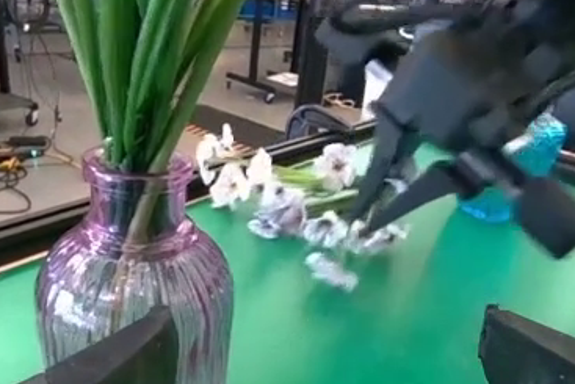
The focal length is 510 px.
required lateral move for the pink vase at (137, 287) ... left
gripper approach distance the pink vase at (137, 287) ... 3 cm
